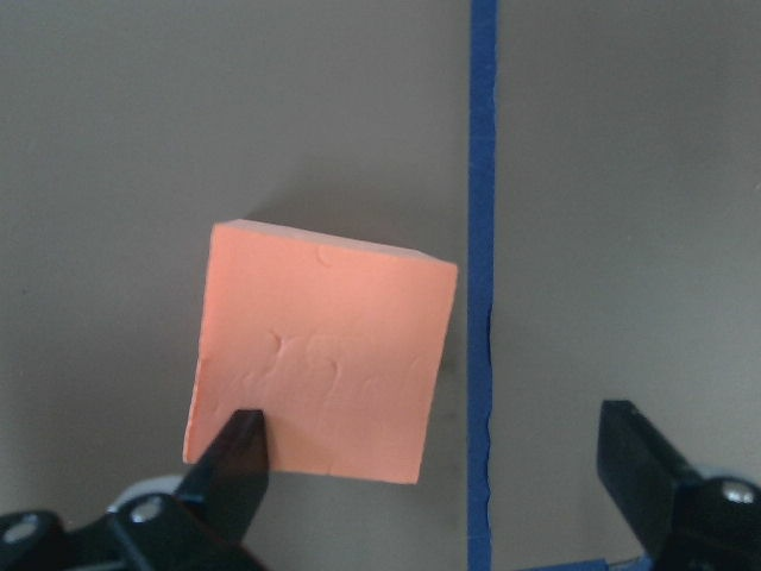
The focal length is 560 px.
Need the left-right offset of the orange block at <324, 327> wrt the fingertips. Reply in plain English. For the fingers to line up with the orange block at <324, 327>, the hand should shift 2.7 centimetres to the left.
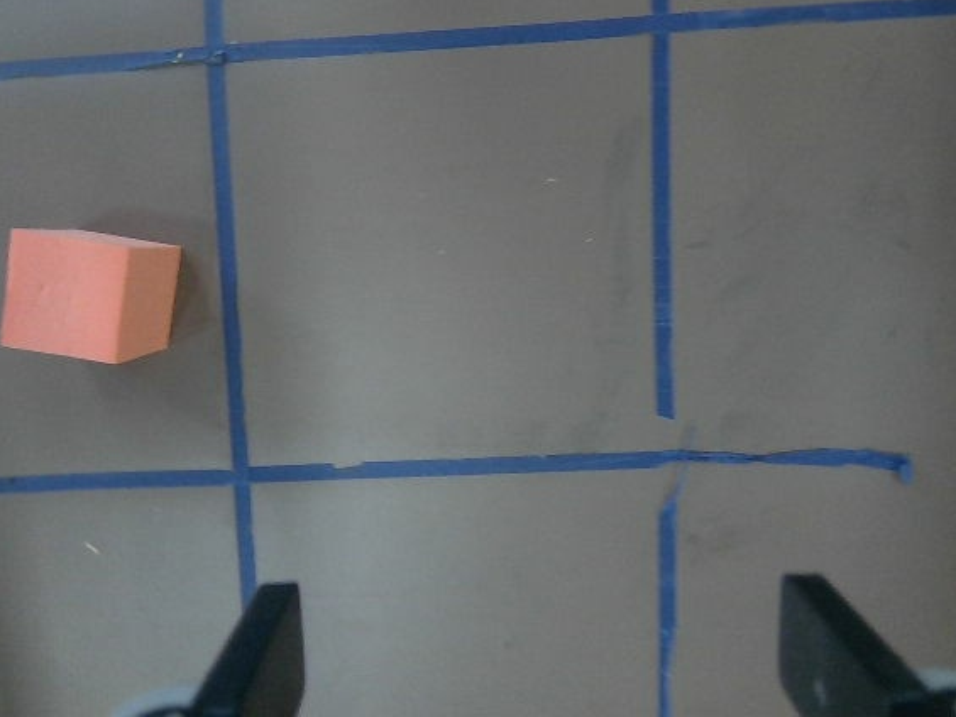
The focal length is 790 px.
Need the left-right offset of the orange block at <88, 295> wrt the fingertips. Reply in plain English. For the fingers to line up with the orange block at <88, 295>, the hand should shift 20.5 centimetres to the left.
